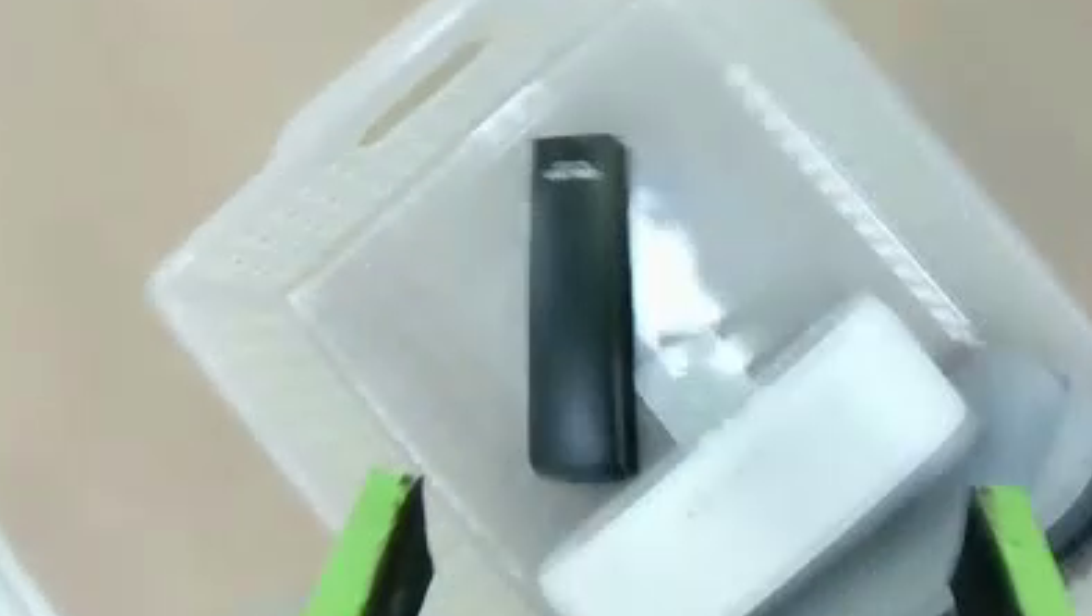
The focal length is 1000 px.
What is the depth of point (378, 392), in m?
0.358
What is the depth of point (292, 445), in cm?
29.0
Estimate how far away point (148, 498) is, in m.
0.360
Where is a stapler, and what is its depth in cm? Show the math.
Location: (580, 306)
Opposite edges: (583, 134), (583, 484)
Apparent size = 484 - 134 = 350 px
Real size: about 11.3 cm
Depth = focal length * real size / apparent size = 1000 * 11.3 / 350 = 32.3 cm
